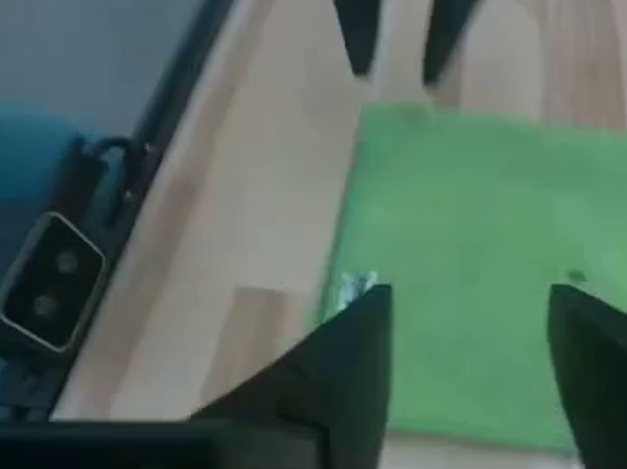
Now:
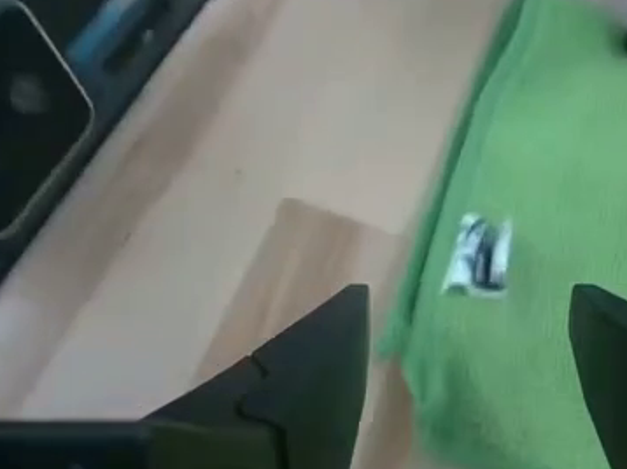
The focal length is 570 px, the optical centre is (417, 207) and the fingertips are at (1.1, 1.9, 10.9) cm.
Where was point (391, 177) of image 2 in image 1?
[300, 258]
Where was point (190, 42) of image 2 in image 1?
[155, 192]
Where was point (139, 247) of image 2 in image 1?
[149, 338]
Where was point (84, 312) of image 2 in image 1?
[123, 385]
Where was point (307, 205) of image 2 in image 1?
[251, 288]
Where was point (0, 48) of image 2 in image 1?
[49, 242]
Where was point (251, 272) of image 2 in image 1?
[221, 340]
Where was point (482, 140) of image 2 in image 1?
[354, 218]
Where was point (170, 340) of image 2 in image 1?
[177, 393]
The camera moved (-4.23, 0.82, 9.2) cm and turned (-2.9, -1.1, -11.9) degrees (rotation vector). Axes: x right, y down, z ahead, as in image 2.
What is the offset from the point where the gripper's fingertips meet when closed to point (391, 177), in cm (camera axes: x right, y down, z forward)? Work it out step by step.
In image 1: (300, 258)
Lens distortion: small
Corrected for the turn = (300, 258) rotated by (2.9, 1.1, 11.9) degrees = (307, 205)
Shift in x = 307 - 391 = -84 px
Pixels from centre = 307 - 417 = -110 px
Depth = (focal length · move right - pixels from centre · move ahead) / shift = (570 · (-4.23) - (-110) · 9.2) / (-84) = (-2411.1 - (-1012)) / (-84) = -1399.1 / (-84) = 16.7 cm
Right of the camera = (x - centre x) · depth / focal length = (391 - 417) · 16.7 / 570 = -0.8 cm
Down from the camera = (y - centre y) · depth / focal length = (177 - 207) · 16.7 / 570 = -0.9 cm
From the fingertips = (right, down, depth) - fingertips = (-0.8, -0.9, 16.7) - (1.1, 1.9, 10.9) = (-1.9, -2.8, 5.8) cm
Between the fingers? no
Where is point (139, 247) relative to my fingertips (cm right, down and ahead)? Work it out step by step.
In image 1: (149, 338)
Lens distortion: small
Corrected for the turn = (149, 338) rotated by (2.9, 1.1, 11.9) degrees = (146, 251)
Shift in x = 146 - 139 = 7 px, too small to triangulate
Depth ≈ 14.8 cm
Right of the camera = (x - centre x) · depth / focal length = (139 - 417) · 14.8 / 570 = -7.2 cm
Down from the camera = (y - centre y) · depth / focal length = (247 - 207) · 14.8 / 570 = 1.0 cm
From the fingertips = (right, down, depth) - fingertips = (-7.2, 1.0, 14.8) - (1.1, 1.9, 10.9) = (-8.3, -0.9, 3.9) cm
Between the fingers? no
